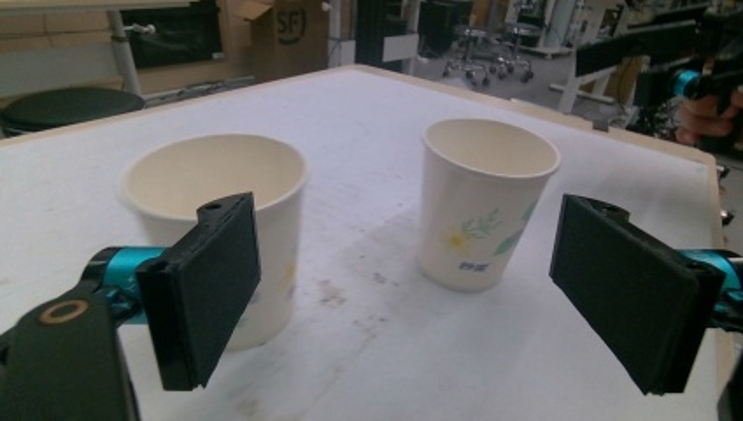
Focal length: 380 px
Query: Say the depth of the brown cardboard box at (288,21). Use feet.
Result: 8.0 feet.
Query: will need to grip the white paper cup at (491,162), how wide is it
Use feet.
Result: 0.2 feet.
